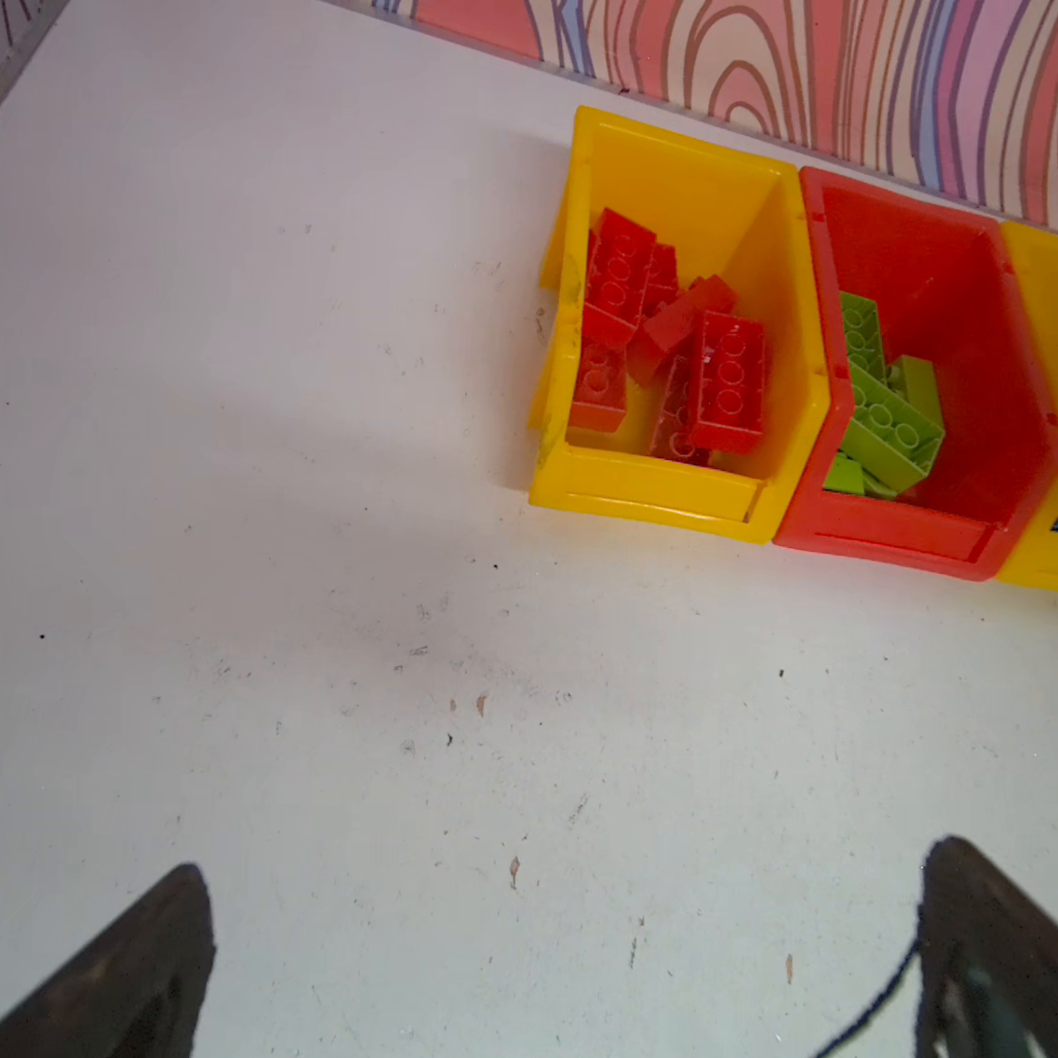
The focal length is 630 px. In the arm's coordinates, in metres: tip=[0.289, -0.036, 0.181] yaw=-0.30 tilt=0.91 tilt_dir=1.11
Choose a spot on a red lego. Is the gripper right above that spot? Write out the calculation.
Red lego: pixel (729, 374)
Spot straight below the gripper: (417, 878)
Error right in the image: about 0.137 m
Error up in the image: about 0.208 m
Image right, in the arm's axes = (cos(yaw), sin(yaw)) = (cos(-0.30), sin(-0.30)) = (0.955, -0.296)
Image up, in the arm's axes = (-sin(yaw), cos(yaw)) = (0.296, 0.955)
Move = error right * image right + error up * image up = 0.137 * (0.955, -0.296) + 0.208 * (0.296, 0.955) = (0.192, 0.158) m
Goal = tip + move = (0.289, -0.036) + (0.192, 0.158) = (0.481, 0.122) m
Distance to move = sqrt(0.192^2 + 0.158^2) = 0.249 m
Lined up (within 0.02 m)? 0.249 >= 0.02, so no
